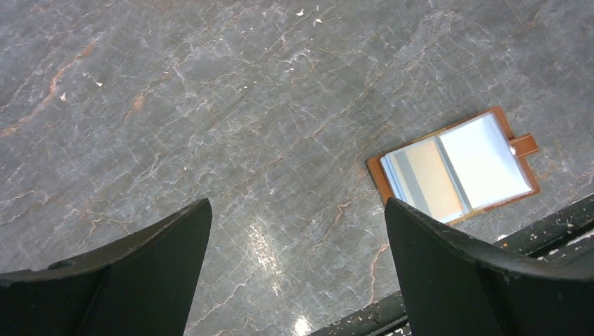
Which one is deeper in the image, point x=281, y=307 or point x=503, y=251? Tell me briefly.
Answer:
Point x=281, y=307.
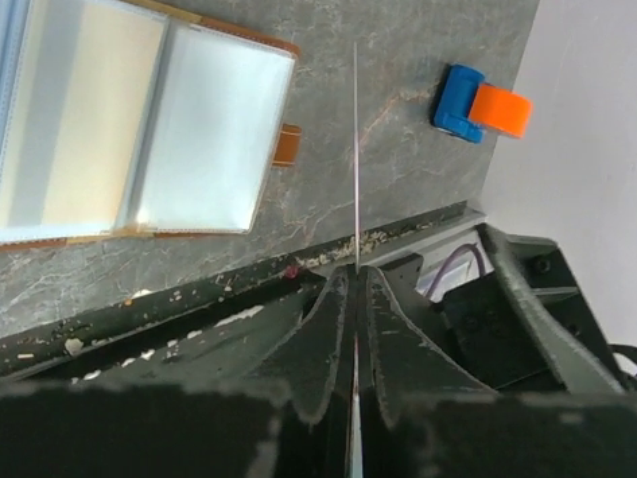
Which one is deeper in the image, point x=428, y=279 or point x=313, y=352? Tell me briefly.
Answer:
Point x=428, y=279.
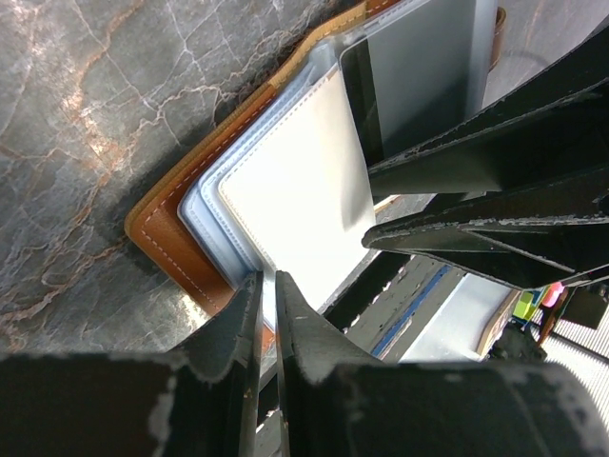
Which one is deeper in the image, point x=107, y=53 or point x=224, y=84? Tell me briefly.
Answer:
Point x=224, y=84.
